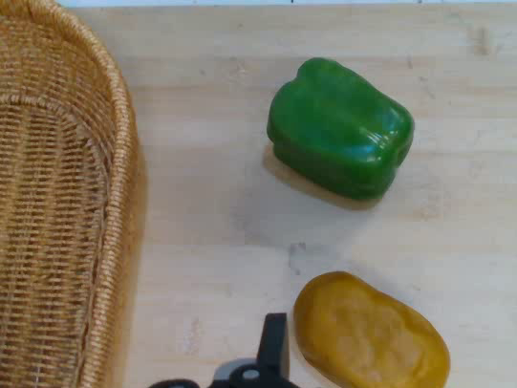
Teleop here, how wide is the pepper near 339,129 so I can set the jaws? roughly 8.6 cm
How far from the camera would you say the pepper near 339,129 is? 34.0 cm or so.
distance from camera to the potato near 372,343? I'd estimate 30.8 cm.
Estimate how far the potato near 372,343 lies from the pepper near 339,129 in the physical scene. Looks like 12.5 cm.
